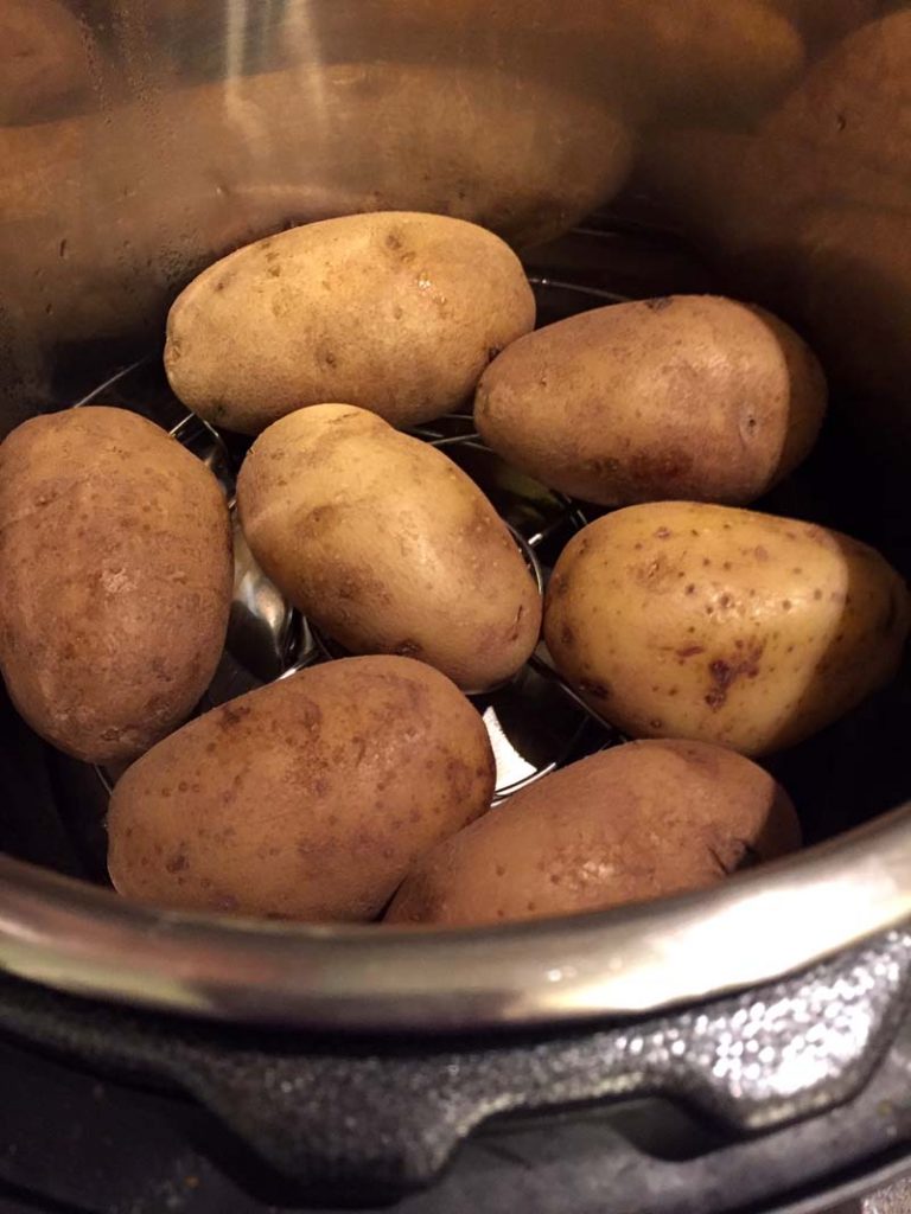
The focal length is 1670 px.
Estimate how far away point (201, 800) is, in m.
0.379
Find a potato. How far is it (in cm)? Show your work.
Location: (605, 837)
Edge pixels: (397, 895), (783, 793)
Span in pixels = sqrt((783 - 397)**2 + (895 - 793)**2) = 399 px
Physical span ~ 8.8 cm
Distance = focal length * physical span / span in pixels = 1670 * 8.8 / 399 = 36.8 cm
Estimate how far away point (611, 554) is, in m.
0.422
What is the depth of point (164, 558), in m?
0.414
